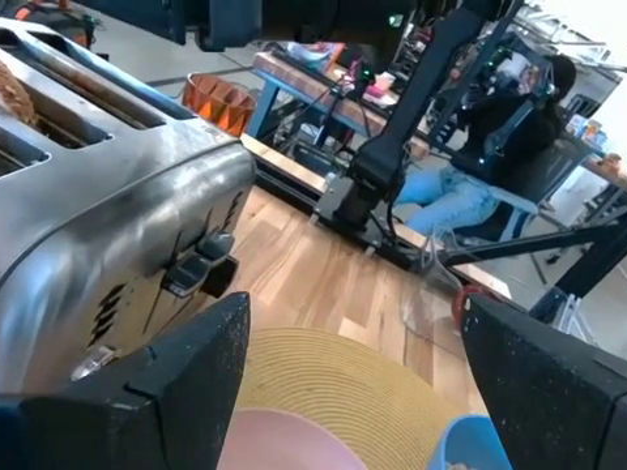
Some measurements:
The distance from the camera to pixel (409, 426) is 438 millimeters.
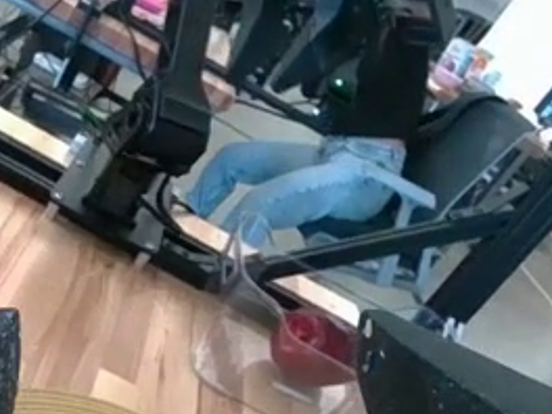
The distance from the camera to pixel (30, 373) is 471 millimeters.
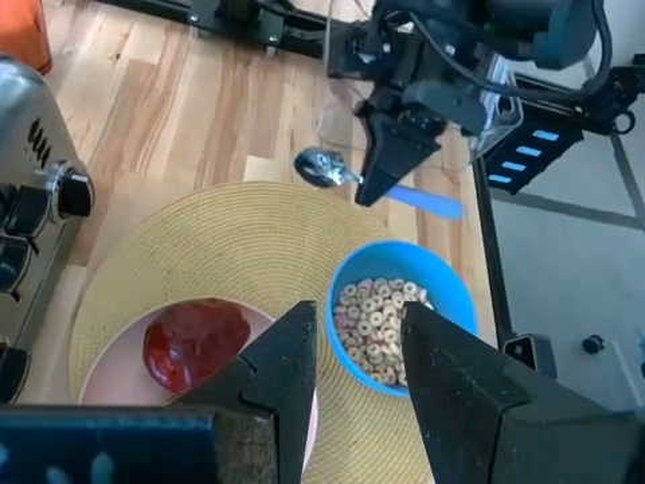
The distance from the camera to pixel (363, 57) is 339 millimeters.
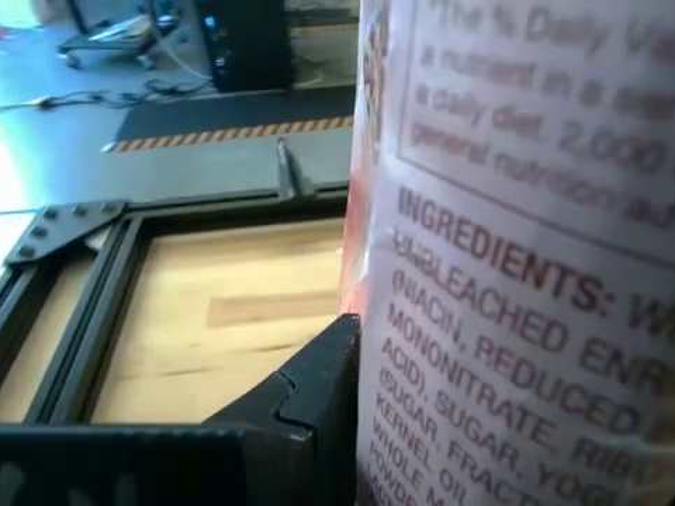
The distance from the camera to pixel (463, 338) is 58 millimeters.
